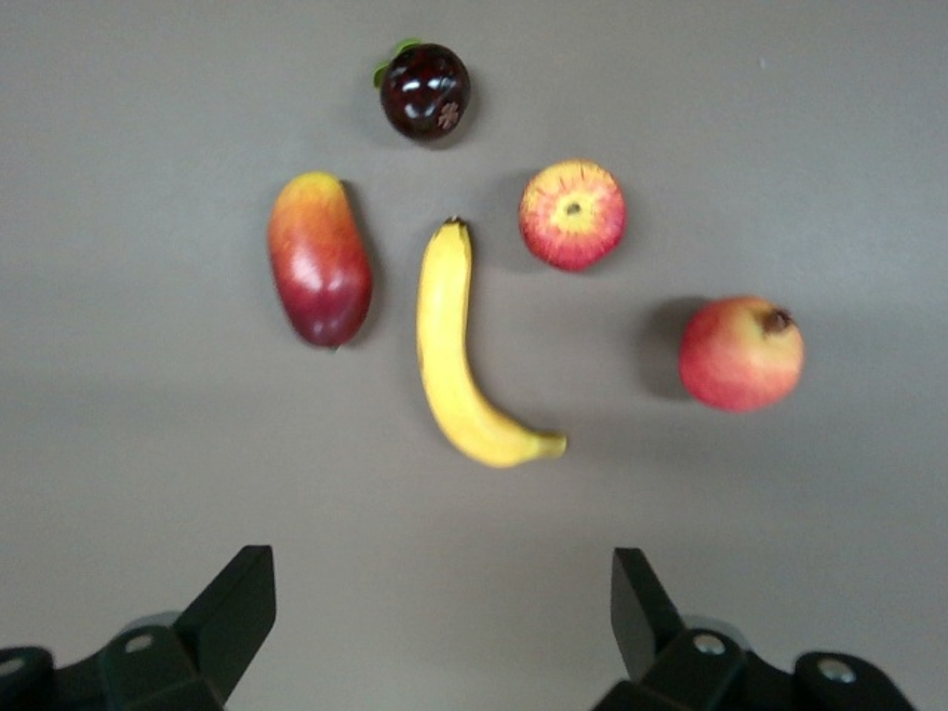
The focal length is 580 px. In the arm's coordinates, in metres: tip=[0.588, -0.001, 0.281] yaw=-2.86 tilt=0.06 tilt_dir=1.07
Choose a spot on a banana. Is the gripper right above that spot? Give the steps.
Banana: pixel (489, 436)
Where the gripper would land: (479, 402)
Error right in the image ≈ 0.007 m
Error up in the image ≈ -0.026 m
Image right, in the arm's axes = (cos(yaw), sin(yaw)) = (cos(-2.86), sin(-2.86)) = (-0.961, -0.278)
Image up, in the arm's axes = (-sin(yaw), cos(yaw)) = (0.278, -0.961)
Move = error right * image right + error up * image up = 0.007 * (-0.961, -0.278) + (-0.026) * (0.278, -0.961) = (-0.014, 0.023) m
Target = tip + move = (0.588, -0.001) + (-0.014, 0.023) = (0.574, 0.022) m
Length of the move = sqrt((-0.014)^2 + 0.023^2) = 0.027 m
Lined up (within 0.02 m)? 0.027 >= 0.02, so no
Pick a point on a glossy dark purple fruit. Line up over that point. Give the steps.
Glossy dark purple fruit: pixel (422, 85)
Where the gripper would land: (479, 402)
Error right in the image ≈ -0.033 m
Error up in the image ≈ 0.211 m
Image right, in the arm's axes = (cos(yaw), sin(yaw)) = (cos(-2.86), sin(-2.86)) = (-0.961, -0.278)
Image up, in the arm's axes = (-sin(yaw), cos(yaw)) = (0.278, -0.961)
Move = error right * image right + error up * image up = -0.033 * (-0.961, -0.278) + 0.211 * (0.278, -0.961) = (0.090, -0.194) m
Target = tip + move = (0.588, -0.001) + (0.090, -0.194) = (0.678, -0.195) m
Length of the move = sqrt(0.090^2 + (-0.194)^2) = 0.214 m
Lined up before the move (within 0.02 m)? 0.214 >= 0.02, so no
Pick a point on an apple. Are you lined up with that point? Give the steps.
Apple: pixel (742, 341)
Where the gripper would land: (479, 402)
Error right in the image ≈ 0.168 m
Error up in the image ≈ 0.046 m
Image right, in the arm's axes = (cos(yaw), sin(yaw)) = (cos(-2.86), sin(-2.86)) = (-0.961, -0.278)
Image up, in the arm's axes = (-sin(yaw), cos(yaw)) = (0.278, -0.961)
Move = error right * image right + error up * image up = 0.168 * (-0.961, -0.278) + 0.046 * (0.278, -0.961) = (-0.149, -0.091) m
Target = tip + move = (0.588, -0.001) + (-0.149, -0.091) = (0.439, -0.092) m
Length of the move = sqrt((-0.149)^2 + (-0.091)^2) = 0.175 m
Lined up (within 0.02 m)? 0.175 >= 0.02, so no
